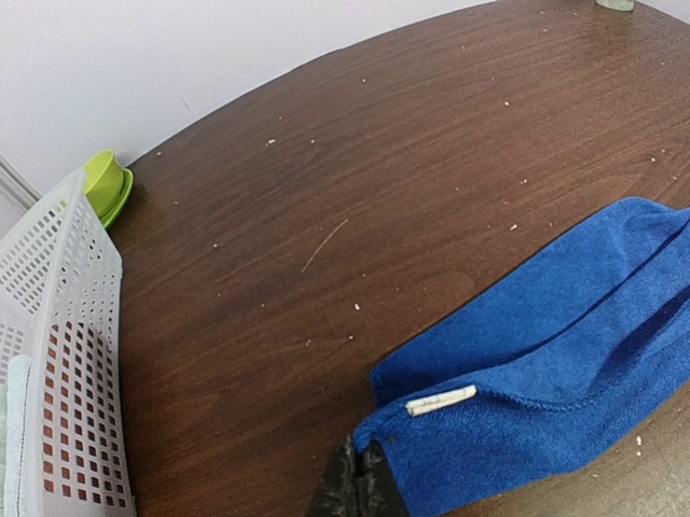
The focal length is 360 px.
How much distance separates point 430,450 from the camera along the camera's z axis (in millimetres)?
162

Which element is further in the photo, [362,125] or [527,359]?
[362,125]

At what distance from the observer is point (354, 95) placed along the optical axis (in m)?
0.389

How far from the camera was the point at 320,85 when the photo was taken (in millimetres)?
425

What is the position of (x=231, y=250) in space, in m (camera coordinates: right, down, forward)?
(-0.105, -0.016, 0.299)

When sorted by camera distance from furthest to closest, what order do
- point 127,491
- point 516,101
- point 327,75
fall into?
point 327,75, point 516,101, point 127,491

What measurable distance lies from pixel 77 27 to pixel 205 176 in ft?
0.998

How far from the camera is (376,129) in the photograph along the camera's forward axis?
0.338m

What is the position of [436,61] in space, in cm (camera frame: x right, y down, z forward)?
(10.1, -25.7, 39.2)

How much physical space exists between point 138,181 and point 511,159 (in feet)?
1.524

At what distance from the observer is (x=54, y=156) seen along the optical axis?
420mm

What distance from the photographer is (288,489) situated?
0.595 feet

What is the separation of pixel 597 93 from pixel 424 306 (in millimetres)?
306

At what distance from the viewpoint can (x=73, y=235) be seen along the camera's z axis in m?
0.238

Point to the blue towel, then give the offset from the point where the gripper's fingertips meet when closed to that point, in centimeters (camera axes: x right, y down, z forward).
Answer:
(561, 345), offset (11.5, -1.0, 8.5)

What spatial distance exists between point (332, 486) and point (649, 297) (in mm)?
216

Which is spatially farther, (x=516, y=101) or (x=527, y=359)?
(x=516, y=101)

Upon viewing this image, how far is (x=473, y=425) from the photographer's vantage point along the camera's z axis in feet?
0.534
